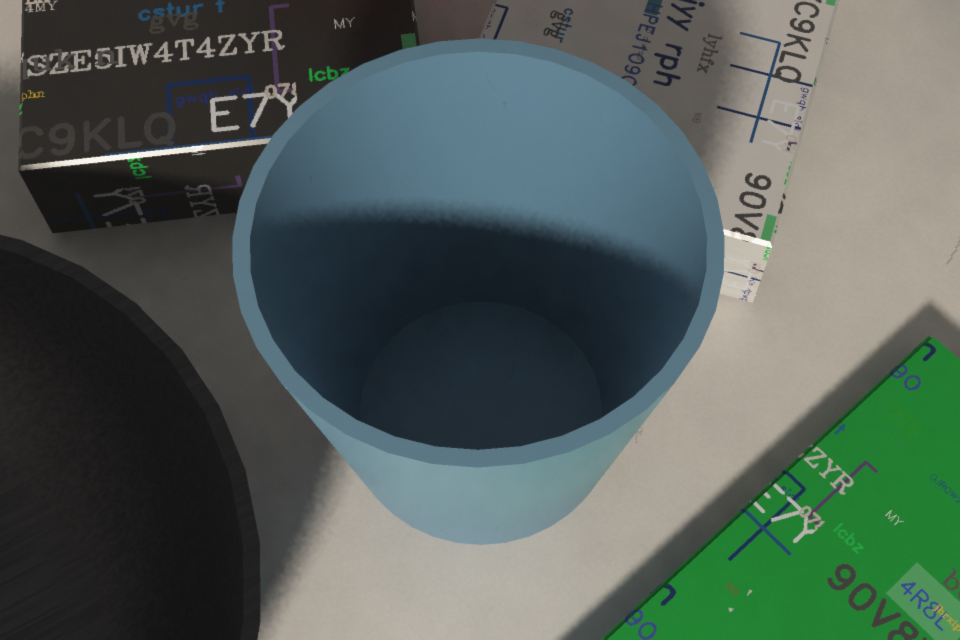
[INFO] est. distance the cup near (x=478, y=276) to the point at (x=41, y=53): 0.112 m.
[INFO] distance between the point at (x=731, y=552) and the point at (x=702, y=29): 0.121 m.
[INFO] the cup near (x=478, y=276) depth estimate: 0.315 m.
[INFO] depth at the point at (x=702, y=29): 0.328 m.
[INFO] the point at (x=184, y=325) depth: 0.324 m.
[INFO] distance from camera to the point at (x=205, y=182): 0.324 m.
